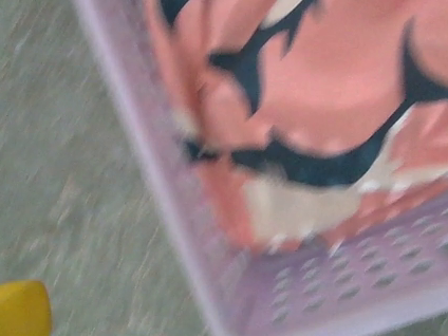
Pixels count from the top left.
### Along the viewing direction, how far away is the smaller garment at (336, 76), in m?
approximately 0.160 metres

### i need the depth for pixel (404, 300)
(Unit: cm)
approximately 14.3 centimetres

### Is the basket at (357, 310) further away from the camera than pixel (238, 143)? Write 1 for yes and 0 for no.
0

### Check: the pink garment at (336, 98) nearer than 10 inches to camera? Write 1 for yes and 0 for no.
1

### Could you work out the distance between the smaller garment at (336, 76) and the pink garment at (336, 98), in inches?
approximately 0.3 inches

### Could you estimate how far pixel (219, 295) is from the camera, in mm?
approximately 163 millimetres

